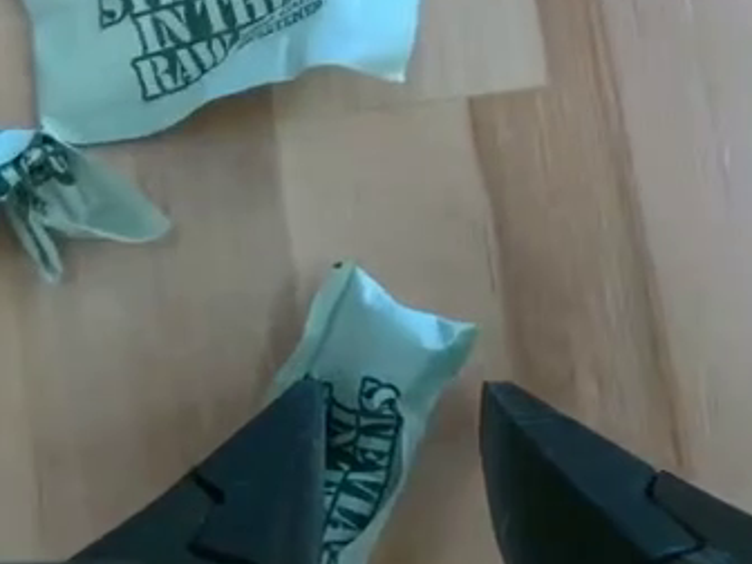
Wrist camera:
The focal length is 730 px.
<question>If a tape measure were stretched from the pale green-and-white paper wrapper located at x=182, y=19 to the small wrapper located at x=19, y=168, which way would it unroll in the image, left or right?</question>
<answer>Left.</answer>
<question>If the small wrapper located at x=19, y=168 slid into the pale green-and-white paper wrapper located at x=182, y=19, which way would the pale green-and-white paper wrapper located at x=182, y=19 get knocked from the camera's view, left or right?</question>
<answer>Right.</answer>
